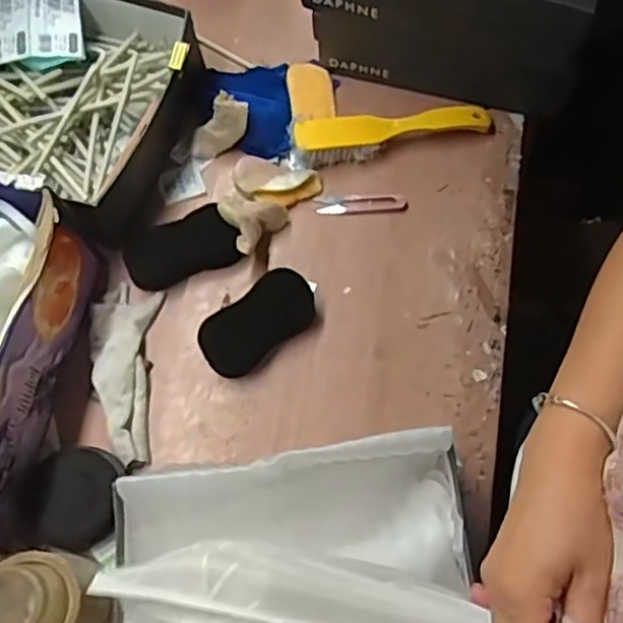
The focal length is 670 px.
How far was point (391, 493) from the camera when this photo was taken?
609 mm

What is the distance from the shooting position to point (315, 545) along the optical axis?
59.5 centimetres

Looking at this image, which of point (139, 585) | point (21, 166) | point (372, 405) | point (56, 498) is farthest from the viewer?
point (21, 166)

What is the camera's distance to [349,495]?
60.9cm

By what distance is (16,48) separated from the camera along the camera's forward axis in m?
0.731

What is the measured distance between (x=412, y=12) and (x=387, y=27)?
34 mm

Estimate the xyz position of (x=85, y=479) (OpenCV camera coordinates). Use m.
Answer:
(-0.209, 0.157, 0.635)

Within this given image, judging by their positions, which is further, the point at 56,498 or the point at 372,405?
the point at 372,405

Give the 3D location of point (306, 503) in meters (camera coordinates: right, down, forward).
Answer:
(-0.004, 0.176, 0.605)

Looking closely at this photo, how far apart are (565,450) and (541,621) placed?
0.093 meters

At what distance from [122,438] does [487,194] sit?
1.539ft

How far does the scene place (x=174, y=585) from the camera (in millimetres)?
409

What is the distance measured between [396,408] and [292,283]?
0.556ft

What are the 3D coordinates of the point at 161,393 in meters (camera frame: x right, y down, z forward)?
(-0.152, 0.084, 0.691)

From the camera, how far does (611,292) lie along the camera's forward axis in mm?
402

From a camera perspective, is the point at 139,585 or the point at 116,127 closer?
the point at 139,585

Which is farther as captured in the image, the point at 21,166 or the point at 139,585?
the point at 21,166

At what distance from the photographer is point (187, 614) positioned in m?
0.407

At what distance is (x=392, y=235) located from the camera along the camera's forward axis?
0.742 meters

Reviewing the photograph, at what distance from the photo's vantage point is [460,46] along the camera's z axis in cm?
70.7

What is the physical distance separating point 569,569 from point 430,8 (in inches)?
21.95

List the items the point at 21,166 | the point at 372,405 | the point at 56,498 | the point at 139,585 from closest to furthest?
the point at 139,585 → the point at 56,498 → the point at 372,405 → the point at 21,166

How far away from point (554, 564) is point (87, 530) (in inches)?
17.41
